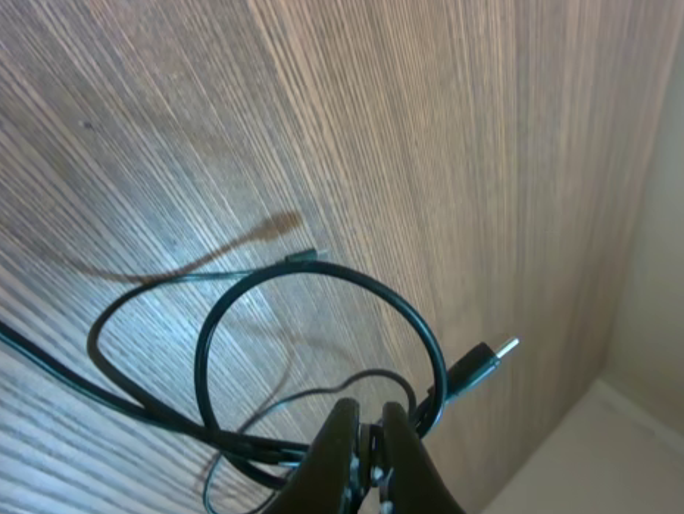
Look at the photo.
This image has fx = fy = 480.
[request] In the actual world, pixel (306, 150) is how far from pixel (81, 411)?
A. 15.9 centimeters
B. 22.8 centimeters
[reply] A. 15.9 centimeters
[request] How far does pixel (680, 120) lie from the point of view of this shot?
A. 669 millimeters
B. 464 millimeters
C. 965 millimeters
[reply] B. 464 millimeters
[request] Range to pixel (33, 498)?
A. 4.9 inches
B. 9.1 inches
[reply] B. 9.1 inches
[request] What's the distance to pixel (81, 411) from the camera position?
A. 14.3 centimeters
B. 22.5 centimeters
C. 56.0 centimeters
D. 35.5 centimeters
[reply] B. 22.5 centimeters
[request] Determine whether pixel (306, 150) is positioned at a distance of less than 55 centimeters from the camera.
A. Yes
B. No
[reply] A. Yes
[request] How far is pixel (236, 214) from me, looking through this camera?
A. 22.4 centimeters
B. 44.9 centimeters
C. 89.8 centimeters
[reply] A. 22.4 centimeters
